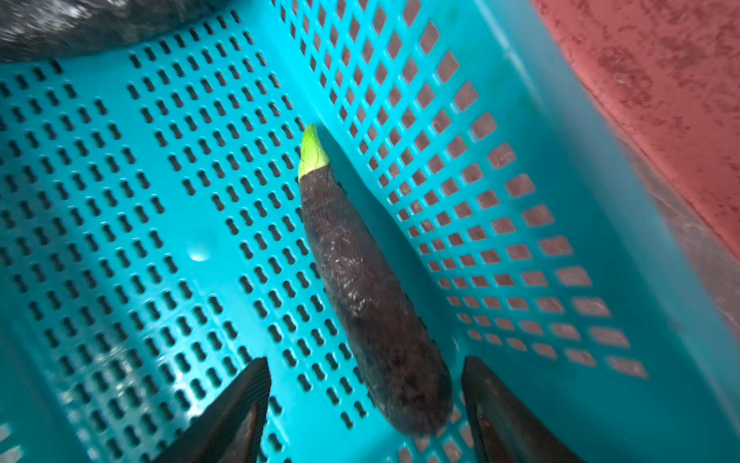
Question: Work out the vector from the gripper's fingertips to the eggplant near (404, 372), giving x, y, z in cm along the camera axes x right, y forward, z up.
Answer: 1.7, 2.0, -1.0

